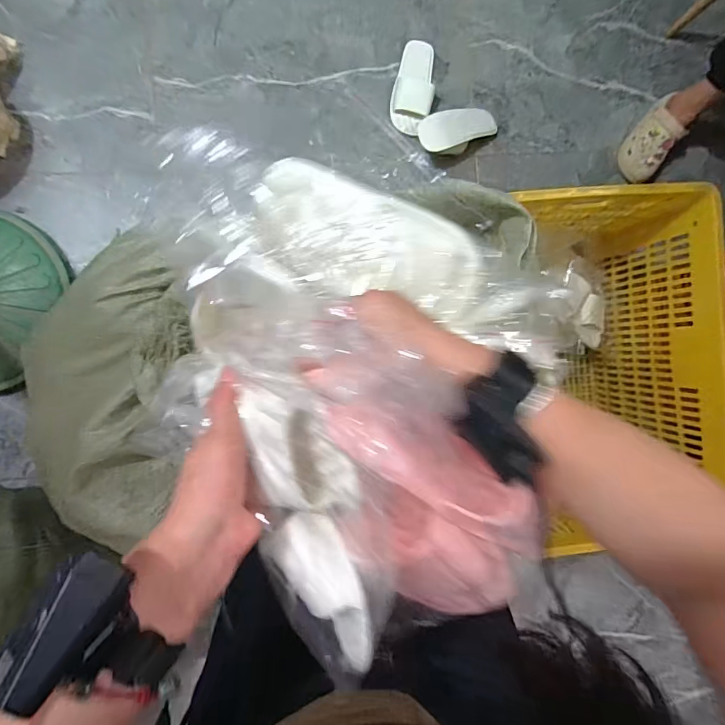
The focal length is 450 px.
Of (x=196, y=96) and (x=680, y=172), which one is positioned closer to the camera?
(x=196, y=96)

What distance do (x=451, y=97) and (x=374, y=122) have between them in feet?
0.741

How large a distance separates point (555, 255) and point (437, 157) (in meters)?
0.404

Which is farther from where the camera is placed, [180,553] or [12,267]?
[12,267]

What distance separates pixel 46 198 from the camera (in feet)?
3.562

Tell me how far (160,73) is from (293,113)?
327 mm

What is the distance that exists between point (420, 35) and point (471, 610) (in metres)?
1.332

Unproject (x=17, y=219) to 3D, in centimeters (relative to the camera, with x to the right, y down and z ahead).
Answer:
(-80.8, -33.6, 104.7)

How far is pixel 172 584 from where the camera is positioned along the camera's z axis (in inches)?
10.61

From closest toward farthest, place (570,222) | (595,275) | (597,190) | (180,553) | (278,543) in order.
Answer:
(180,553)
(278,543)
(597,190)
(570,222)
(595,275)

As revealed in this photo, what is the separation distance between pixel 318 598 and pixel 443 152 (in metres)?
1.081

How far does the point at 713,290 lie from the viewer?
0.853 m

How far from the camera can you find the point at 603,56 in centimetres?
124.3

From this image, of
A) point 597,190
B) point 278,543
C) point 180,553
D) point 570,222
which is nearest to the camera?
point 180,553

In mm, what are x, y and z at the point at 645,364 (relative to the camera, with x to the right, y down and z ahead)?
(658, 5, 1040)

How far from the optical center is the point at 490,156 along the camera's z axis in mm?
1207

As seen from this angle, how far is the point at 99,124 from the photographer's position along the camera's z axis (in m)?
1.071

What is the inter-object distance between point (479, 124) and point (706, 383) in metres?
0.814

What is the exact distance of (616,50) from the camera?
124.3cm

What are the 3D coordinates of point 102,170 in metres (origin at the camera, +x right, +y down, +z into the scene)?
(-0.637, -0.471, 1.093)

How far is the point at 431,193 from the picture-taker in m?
0.649

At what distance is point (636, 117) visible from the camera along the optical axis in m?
1.234

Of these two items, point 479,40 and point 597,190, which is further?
point 479,40
